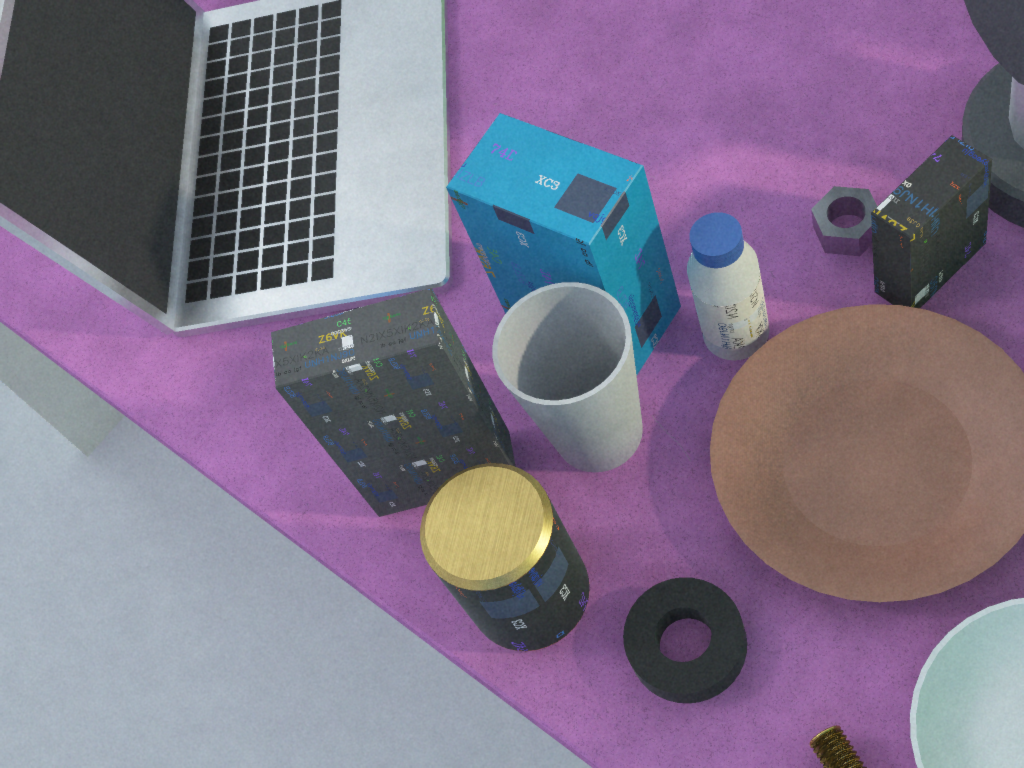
Prompt: Report the depth value at the laptop located at (230,153). Give it in centimetres. Answer in JSON.
Response: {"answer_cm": 107.6}

Prompt: What's farther from the viewpoint: the surface at (495,707) or the can located at (505,556)? Answer in JSON.
Response: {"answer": "surface at (495,707)"}

Prompt: Is the box located at (391,398) less than 200 centimeters from the camera? Answer in JSON.
Response: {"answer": true}

Prompt: Any idea how far the box located at (391,398) is from the laptop located at (230,153), in centimetres? Answer in JSON.
Response: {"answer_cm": 36.8}

Prompt: Depth estimate for the surface at (236,319), please. Give it in centimetres. Answer in JSON.
Response: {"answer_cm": 100.1}

